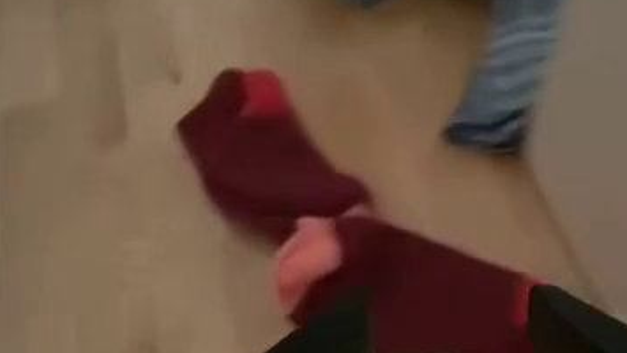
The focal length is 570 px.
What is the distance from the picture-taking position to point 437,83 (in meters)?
0.394

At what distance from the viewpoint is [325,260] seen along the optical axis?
29.4cm

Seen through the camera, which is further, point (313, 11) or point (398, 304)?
point (313, 11)

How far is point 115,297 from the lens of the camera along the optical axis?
1.137 feet

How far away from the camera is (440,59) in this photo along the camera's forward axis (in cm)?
40.5

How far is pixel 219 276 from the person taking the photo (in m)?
0.343

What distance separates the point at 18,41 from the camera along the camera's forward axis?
0.474 metres

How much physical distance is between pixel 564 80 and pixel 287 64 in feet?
0.682

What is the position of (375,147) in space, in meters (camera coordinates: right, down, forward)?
(0.041, -0.019, 0.374)

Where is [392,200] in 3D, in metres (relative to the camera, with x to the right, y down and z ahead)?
(0.050, 0.015, 0.352)

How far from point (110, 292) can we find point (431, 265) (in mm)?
187

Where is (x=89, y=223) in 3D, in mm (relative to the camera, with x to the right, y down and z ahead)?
(-137, 30, 377)

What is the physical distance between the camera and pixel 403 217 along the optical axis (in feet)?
1.127

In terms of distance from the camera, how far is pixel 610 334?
0.249 ft

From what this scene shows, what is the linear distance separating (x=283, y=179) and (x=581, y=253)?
0.182 m

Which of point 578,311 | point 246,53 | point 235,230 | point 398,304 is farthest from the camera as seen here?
point 246,53

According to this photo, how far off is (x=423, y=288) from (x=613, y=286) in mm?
102

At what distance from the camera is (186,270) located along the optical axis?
1.143 feet

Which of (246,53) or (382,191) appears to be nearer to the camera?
(382,191)

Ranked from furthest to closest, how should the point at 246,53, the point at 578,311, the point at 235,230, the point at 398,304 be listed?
1. the point at 246,53
2. the point at 235,230
3. the point at 398,304
4. the point at 578,311

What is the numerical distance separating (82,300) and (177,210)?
0.243ft

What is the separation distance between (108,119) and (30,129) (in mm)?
53
